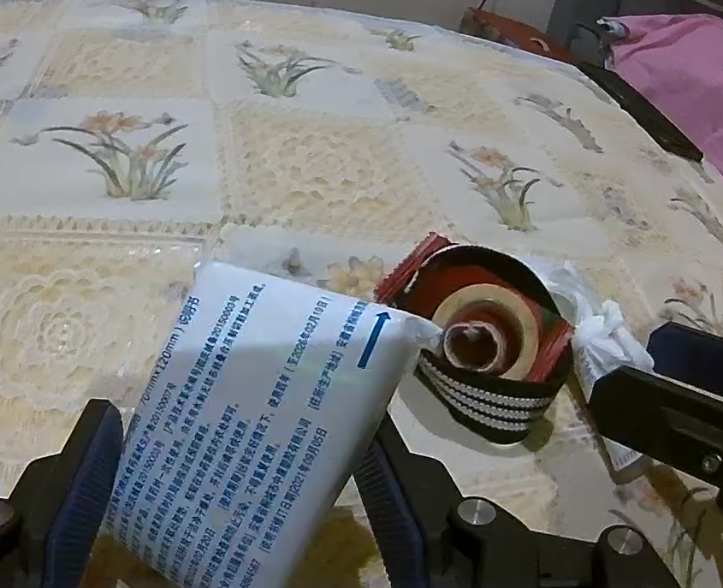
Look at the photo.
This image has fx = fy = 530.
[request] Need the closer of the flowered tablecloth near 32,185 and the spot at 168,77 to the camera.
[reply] flowered tablecloth near 32,185
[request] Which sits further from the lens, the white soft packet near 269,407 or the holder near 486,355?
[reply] holder
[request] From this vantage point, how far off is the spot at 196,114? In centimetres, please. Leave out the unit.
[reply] 24.8
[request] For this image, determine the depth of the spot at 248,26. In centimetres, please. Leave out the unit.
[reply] 34.4
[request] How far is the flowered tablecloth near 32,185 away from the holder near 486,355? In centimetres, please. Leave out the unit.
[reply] 18.8
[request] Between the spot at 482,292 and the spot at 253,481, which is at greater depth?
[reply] spot at 482,292
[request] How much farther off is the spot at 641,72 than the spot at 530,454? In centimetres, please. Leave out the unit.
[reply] 111.8
